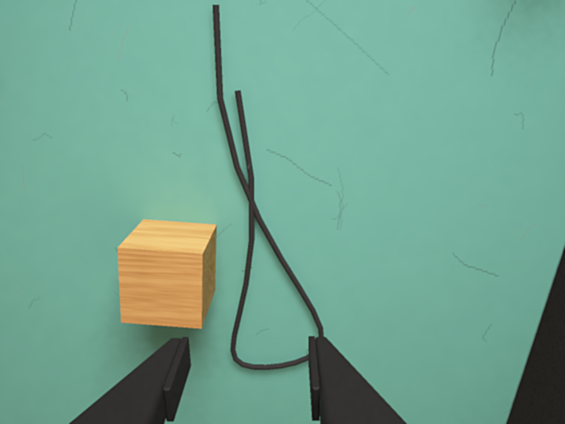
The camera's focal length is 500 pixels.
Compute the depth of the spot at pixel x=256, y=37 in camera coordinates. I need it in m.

0.232

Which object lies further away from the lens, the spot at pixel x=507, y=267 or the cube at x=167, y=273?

spot at pixel x=507, y=267

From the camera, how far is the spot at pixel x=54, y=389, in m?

0.300

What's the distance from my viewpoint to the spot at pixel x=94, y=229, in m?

0.266

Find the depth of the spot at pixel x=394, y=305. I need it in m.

0.273

